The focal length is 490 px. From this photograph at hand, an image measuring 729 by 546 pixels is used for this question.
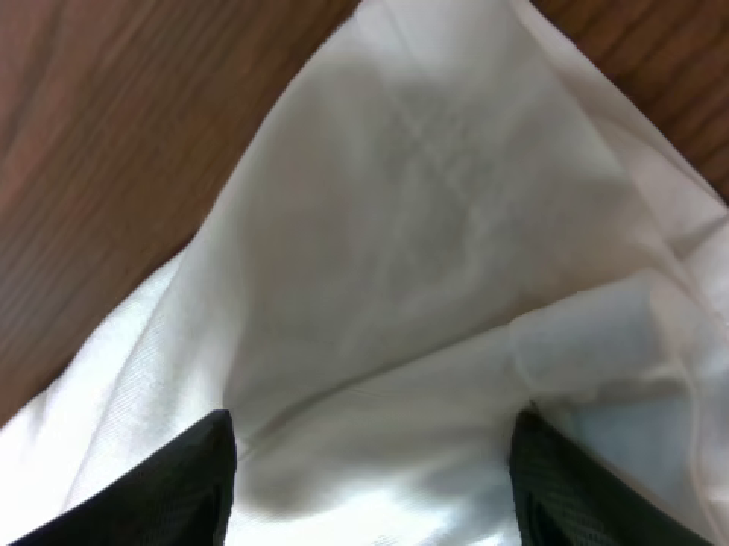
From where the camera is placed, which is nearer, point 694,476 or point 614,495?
point 614,495

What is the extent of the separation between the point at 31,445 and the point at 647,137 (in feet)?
0.60

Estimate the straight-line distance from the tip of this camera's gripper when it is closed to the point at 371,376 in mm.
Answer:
18

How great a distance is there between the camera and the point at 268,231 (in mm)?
113

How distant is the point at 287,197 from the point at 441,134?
0.120 feet

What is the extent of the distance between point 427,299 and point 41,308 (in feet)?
0.38

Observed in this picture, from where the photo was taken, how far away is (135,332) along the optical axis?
131 mm

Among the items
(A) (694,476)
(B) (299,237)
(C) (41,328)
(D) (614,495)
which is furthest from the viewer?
(C) (41,328)

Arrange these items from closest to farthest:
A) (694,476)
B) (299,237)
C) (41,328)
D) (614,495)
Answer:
(614,495) < (694,476) < (299,237) < (41,328)

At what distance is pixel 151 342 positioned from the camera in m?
0.13

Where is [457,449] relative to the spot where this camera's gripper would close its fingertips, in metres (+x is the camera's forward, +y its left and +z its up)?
(0.008, -0.017, -0.003)

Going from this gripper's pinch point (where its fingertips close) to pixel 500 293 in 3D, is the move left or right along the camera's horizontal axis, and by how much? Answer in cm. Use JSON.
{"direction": "right", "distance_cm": 2.4}

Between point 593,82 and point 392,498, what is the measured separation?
3.69 inches

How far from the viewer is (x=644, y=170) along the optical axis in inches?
3.27

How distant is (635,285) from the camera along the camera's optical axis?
0.09 m

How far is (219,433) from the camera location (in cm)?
8.5

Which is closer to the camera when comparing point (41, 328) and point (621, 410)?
point (621, 410)

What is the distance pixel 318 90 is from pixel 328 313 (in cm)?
4.9

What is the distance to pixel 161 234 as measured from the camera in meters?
0.12

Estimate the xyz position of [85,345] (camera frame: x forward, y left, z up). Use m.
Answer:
(0.139, 0.078, -0.020)

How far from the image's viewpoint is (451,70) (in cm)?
9.5

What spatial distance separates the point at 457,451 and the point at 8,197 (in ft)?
0.47

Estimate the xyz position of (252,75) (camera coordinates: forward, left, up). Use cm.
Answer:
(11.0, 2.5, 4.4)

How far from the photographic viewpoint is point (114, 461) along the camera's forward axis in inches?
5.40

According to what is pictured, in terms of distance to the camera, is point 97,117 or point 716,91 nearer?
point 716,91

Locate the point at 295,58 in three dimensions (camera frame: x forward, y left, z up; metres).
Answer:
(0.106, 0.015, 0.046)

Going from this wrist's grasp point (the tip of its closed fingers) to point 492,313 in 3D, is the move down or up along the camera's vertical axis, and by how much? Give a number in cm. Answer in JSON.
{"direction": "up", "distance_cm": 2.6}
